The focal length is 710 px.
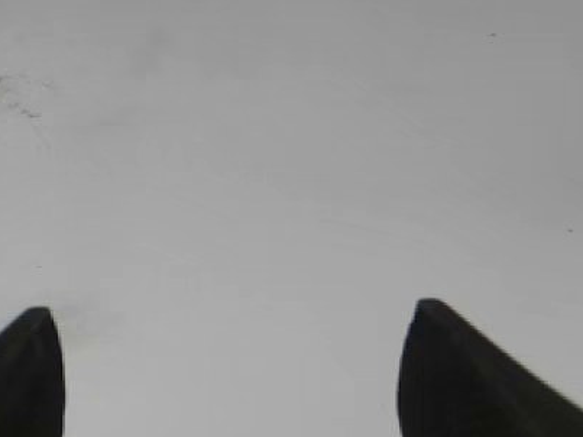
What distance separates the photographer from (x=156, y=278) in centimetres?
38.2

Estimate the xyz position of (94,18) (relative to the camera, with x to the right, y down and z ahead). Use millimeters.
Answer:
(-145, -148, 515)

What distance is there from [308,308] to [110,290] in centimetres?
10.7

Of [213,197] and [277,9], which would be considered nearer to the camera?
[213,197]

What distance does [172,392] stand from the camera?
0.345m

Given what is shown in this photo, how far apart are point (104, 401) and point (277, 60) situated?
264 mm

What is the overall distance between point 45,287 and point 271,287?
0.400 ft

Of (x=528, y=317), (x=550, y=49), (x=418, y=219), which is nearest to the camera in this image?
(x=528, y=317)

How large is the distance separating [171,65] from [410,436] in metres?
0.407

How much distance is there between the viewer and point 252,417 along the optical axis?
339mm

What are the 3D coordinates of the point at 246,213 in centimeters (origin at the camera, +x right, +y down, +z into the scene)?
(-2.6, -0.3, 41.2)

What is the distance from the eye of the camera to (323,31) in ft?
1.687

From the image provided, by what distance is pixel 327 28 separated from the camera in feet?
1.695

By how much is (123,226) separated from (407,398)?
0.306 meters

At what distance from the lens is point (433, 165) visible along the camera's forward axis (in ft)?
1.446

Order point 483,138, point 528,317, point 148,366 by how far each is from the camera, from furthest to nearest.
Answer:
point 483,138 → point 528,317 → point 148,366

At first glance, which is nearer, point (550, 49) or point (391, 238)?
point (391, 238)

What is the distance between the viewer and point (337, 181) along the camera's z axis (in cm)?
43.0

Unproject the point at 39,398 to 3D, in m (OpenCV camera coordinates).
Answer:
(-0.037, 0.026, 0.102)

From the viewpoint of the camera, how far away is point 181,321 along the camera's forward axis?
1.207 feet

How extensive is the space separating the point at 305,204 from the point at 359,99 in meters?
0.097

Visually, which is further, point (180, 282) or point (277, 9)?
point (277, 9)

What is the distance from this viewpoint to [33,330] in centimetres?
10.3
